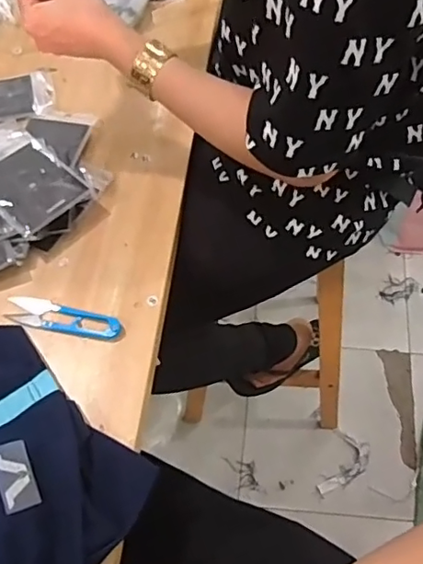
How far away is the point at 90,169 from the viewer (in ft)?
2.182

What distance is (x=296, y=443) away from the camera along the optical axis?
1.256 metres

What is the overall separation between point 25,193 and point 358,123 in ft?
1.182

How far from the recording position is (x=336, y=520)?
46.70 inches

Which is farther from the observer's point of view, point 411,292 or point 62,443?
point 411,292

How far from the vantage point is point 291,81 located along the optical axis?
0.406 m

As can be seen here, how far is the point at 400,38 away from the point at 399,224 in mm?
1177

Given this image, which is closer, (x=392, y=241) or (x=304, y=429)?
(x=304, y=429)

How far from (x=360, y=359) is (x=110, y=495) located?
0.995m

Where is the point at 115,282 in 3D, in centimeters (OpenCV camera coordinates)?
(-10.0, 0.1, 59.1)

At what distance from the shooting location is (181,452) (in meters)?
1.239

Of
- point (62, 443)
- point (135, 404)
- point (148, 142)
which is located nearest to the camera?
point (62, 443)

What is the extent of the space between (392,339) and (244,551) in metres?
0.991

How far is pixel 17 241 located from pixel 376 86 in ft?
1.273

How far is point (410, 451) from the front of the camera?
1.234 meters

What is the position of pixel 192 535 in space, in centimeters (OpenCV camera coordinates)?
(-1.7, 23.0, 49.9)

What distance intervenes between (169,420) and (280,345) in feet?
1.400

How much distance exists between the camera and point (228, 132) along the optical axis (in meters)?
0.532

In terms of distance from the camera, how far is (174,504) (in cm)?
50.9

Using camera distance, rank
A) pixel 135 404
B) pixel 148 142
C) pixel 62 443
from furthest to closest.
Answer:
pixel 148 142
pixel 135 404
pixel 62 443

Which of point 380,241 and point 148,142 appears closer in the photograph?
point 148,142

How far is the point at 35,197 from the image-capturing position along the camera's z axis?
23.92 inches

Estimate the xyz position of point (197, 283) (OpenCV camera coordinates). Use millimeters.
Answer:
(-21, 3, 841)
